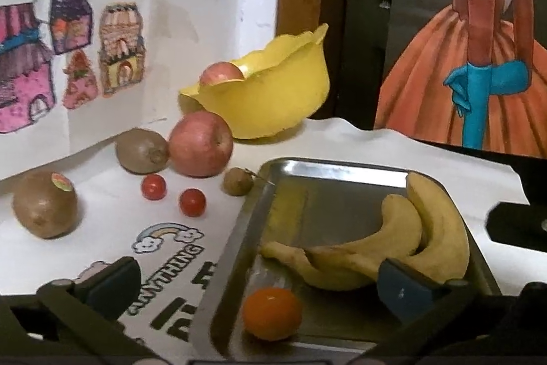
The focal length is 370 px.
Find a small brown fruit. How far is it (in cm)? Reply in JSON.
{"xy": [237, 181], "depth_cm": 36.2}
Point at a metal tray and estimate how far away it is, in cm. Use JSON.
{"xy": [336, 174], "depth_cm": 41.9}
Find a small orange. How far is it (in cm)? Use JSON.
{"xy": [272, 313], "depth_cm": 19.4}
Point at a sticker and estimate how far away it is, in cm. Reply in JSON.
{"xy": [61, 183], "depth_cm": 27.0}
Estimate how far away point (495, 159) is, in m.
0.861
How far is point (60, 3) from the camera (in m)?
0.289
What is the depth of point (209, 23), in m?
0.555
